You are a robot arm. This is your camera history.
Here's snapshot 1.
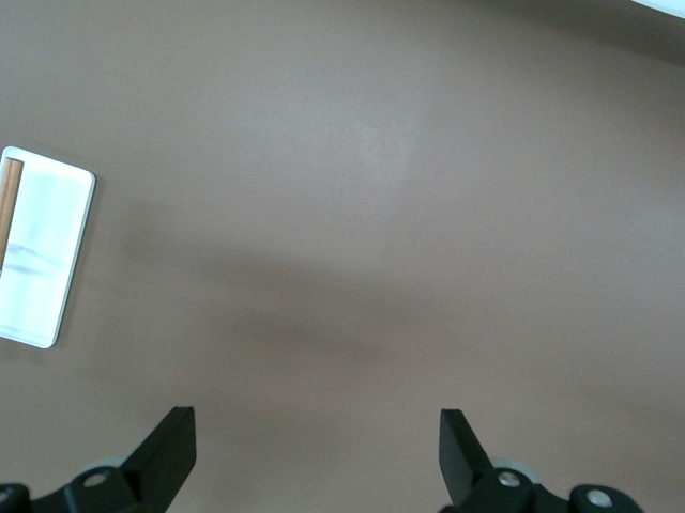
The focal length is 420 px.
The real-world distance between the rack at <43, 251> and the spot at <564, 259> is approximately 66.9 cm.
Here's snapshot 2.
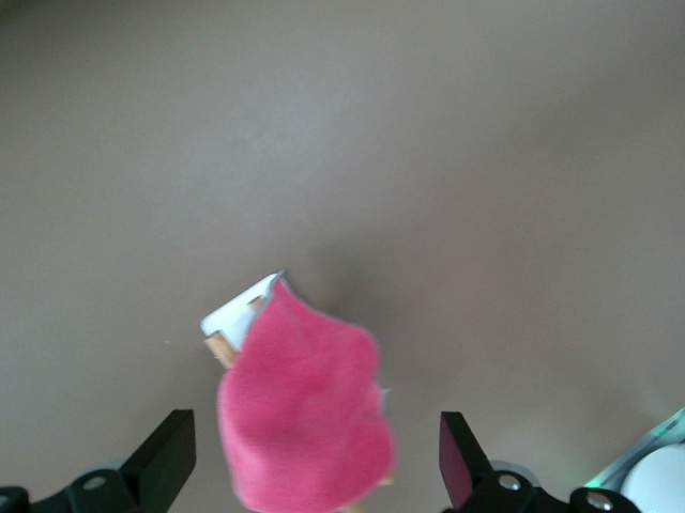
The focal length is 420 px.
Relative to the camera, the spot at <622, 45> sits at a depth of 53.0 cm.
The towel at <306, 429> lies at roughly 35.4 cm from the camera.
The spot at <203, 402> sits 47.2 cm from the camera.
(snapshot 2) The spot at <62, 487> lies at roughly 45.2 cm from the camera.
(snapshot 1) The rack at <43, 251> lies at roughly 50.8 cm from the camera.
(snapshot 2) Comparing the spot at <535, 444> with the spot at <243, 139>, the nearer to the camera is the spot at <243, 139>.
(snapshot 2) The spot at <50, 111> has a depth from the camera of 41.2 cm.
